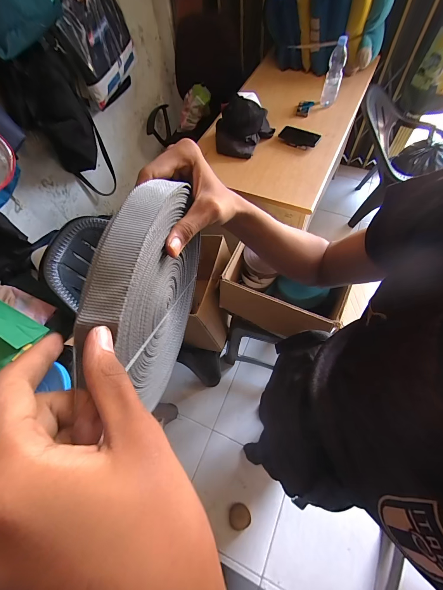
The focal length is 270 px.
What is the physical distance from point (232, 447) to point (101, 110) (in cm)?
169.4

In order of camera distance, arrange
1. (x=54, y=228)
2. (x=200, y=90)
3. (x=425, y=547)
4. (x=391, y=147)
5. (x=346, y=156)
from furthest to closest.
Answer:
1. (x=346, y=156)
2. (x=391, y=147)
3. (x=200, y=90)
4. (x=54, y=228)
5. (x=425, y=547)

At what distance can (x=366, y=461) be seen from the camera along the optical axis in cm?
27.4

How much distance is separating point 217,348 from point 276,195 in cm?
65.1

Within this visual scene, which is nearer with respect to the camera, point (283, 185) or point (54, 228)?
point (283, 185)

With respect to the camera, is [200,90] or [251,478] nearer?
[251,478]

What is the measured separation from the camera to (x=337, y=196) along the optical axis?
1.98 metres

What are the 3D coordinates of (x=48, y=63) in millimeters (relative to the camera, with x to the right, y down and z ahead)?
(-585, -785, 915)

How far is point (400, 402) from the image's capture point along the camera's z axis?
0.740ft

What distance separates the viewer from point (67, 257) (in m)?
1.06

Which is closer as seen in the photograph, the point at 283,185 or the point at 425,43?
the point at 283,185

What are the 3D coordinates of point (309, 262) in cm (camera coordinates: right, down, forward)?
(12.8, -4.7, 39.1)

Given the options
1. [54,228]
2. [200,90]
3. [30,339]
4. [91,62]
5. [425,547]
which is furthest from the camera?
[200,90]

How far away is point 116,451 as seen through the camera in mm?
101

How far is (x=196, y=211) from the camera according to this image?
0.24 m

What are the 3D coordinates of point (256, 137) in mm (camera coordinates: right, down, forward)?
(142, -646, 1107)

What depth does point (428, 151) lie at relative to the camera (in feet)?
4.71

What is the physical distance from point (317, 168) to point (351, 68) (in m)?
0.73

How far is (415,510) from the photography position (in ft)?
0.65

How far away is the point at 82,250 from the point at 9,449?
117.6 cm

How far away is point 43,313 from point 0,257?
0.25 metres

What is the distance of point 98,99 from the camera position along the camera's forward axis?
3.892 feet

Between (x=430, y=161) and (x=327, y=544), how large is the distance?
1.86 metres
